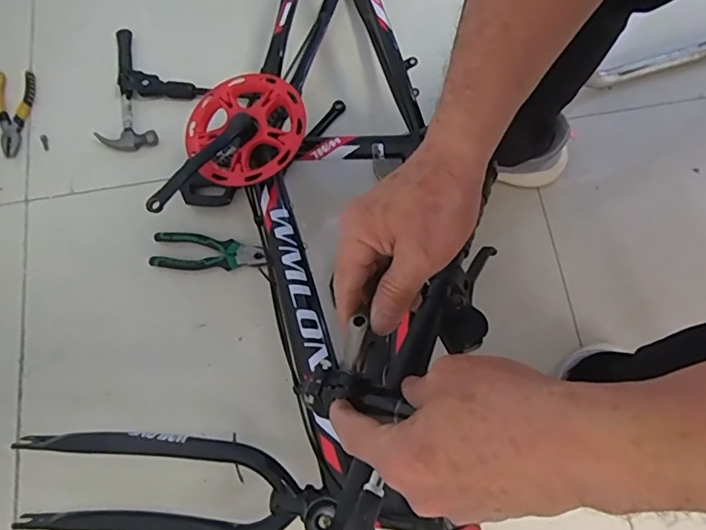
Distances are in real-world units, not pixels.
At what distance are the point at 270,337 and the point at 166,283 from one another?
0.174 metres

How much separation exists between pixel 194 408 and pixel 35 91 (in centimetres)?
58.1

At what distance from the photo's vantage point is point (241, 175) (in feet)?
2.173

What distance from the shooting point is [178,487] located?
0.681m

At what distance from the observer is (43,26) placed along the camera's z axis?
2.960ft

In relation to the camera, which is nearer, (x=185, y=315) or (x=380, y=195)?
(x=380, y=195)

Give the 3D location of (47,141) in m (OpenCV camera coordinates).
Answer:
(-0.485, -0.196, 0.823)

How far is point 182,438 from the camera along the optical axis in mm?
603

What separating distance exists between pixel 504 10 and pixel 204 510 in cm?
67.1

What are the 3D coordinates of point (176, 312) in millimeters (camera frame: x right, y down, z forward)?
(-256, 69, 749)

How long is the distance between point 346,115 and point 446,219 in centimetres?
57.8

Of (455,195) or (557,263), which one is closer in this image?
(455,195)

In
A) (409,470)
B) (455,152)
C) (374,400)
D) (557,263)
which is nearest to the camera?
(409,470)

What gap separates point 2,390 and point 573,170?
35.61 inches

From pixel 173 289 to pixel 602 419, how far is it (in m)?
0.659

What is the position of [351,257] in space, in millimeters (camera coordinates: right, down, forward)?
(-1, -5, 334)

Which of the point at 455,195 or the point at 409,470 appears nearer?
the point at 409,470

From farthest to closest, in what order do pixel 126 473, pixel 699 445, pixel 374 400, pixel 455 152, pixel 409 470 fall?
pixel 126 473 → pixel 374 400 → pixel 455 152 → pixel 409 470 → pixel 699 445

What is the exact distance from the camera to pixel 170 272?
75.7cm

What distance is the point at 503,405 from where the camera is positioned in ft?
0.750

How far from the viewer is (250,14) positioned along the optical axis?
94.8 cm

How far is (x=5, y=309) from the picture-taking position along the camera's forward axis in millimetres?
755

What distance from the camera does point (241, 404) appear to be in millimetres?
712
